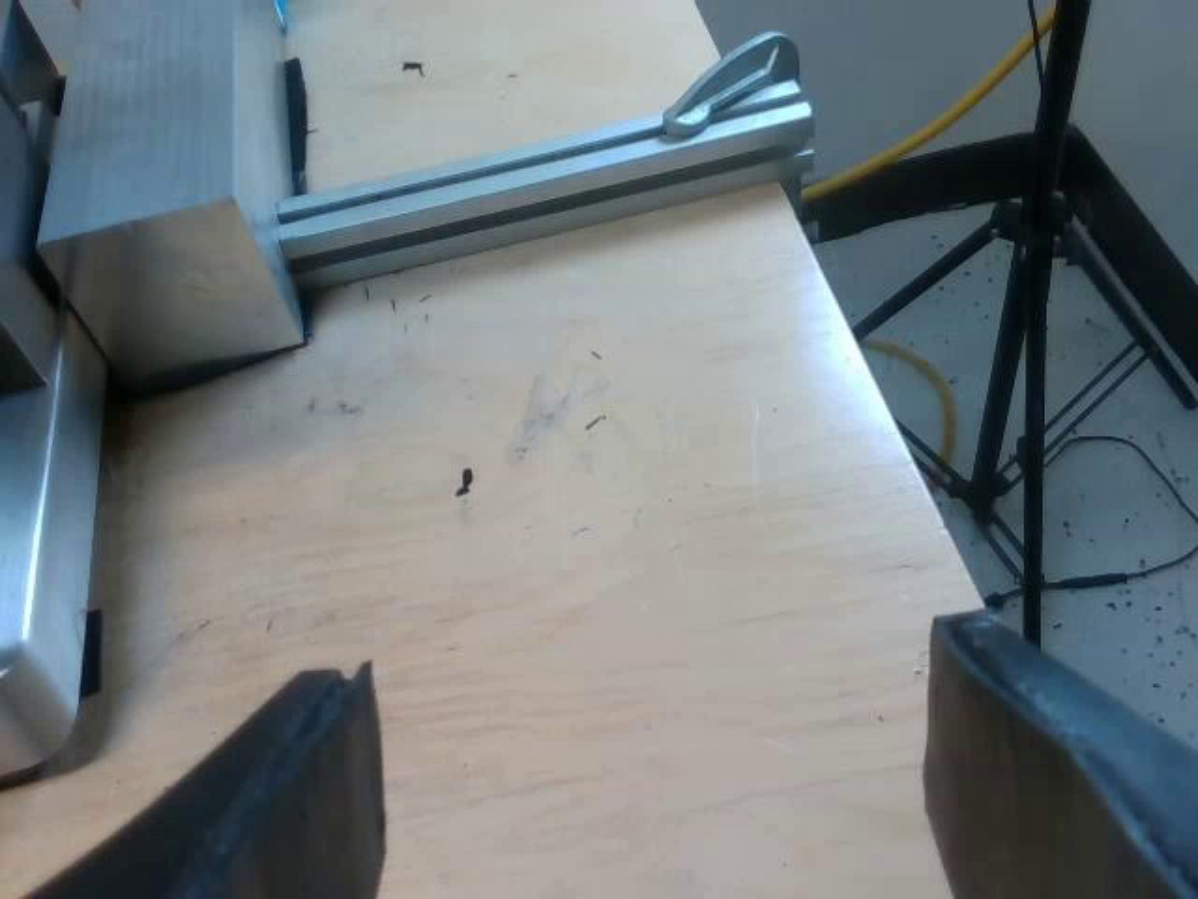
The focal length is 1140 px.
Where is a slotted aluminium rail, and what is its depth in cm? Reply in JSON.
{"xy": [543, 188], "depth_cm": 50.2}
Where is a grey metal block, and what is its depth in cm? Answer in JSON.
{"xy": [150, 169], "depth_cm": 45.0}
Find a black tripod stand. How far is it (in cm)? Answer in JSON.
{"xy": [1021, 319], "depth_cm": 102.2}
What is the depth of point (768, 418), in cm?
43.8
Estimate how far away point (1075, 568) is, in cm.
125.6
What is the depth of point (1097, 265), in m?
1.04
